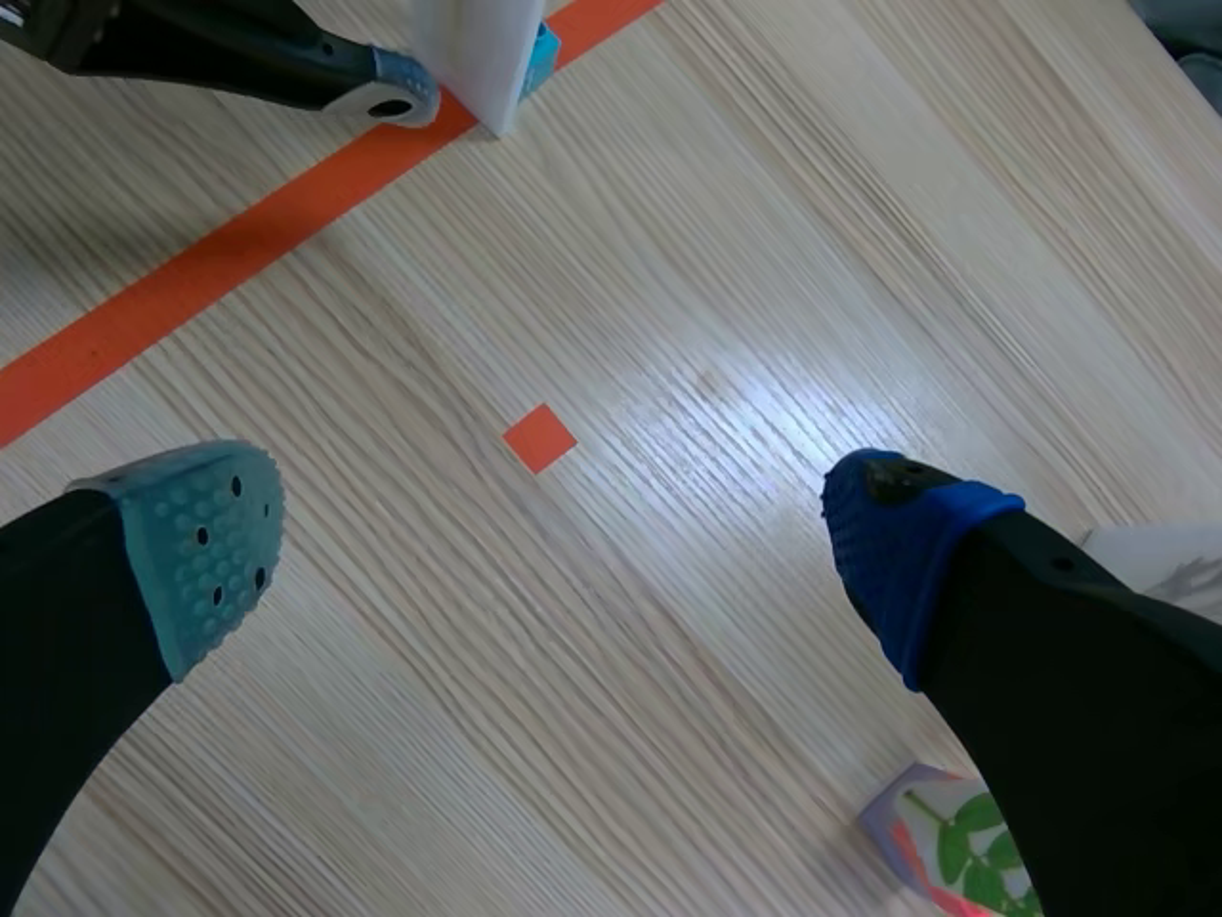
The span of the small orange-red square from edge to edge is 1.9 centimeters.
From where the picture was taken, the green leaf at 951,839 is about 24.1 centimeters away.
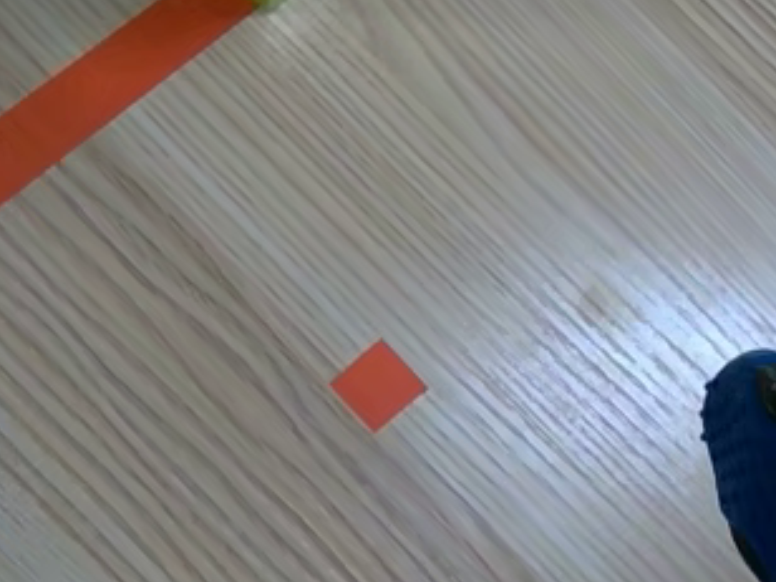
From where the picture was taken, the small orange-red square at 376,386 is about 27.6 centimeters away.
